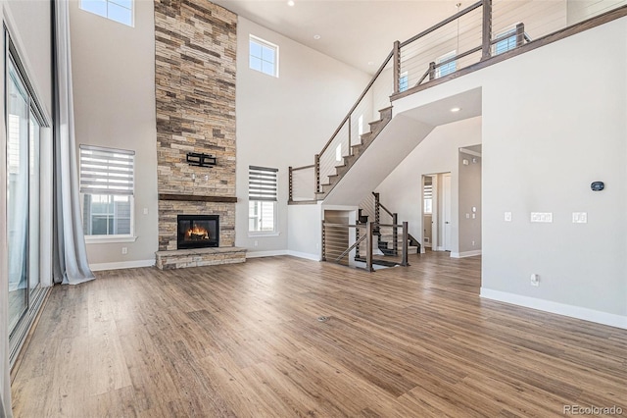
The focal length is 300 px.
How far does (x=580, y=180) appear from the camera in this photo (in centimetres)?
345

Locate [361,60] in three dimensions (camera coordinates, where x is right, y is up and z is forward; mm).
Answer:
(1623, 4968, 10047)

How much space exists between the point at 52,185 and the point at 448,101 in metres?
6.53

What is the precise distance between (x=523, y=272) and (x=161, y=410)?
13.9 feet

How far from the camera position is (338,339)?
112 inches

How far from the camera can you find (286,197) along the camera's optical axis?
28.4ft

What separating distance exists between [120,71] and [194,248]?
13.3ft

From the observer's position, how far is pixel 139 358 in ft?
8.01

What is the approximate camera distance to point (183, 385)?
2068 millimetres

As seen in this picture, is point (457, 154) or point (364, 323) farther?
point (457, 154)

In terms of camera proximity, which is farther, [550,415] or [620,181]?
[620,181]

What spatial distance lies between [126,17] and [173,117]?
217 centimetres

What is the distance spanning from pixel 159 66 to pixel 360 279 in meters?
6.25

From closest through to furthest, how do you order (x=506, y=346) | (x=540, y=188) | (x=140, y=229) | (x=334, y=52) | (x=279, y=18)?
1. (x=506, y=346)
2. (x=540, y=188)
3. (x=140, y=229)
4. (x=279, y=18)
5. (x=334, y=52)

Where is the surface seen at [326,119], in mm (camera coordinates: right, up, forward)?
(428, 2900, 9711)

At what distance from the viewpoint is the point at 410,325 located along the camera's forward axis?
3.21 m

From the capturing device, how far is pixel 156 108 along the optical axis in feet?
21.7

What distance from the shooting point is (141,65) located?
21.1 ft

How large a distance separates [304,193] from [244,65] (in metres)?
3.83

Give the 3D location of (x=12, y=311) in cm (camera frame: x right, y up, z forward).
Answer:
(-277, -94, 276)

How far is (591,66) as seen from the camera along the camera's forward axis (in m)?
3.40

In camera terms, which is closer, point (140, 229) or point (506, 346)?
point (506, 346)

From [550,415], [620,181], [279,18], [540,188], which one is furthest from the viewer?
[279,18]
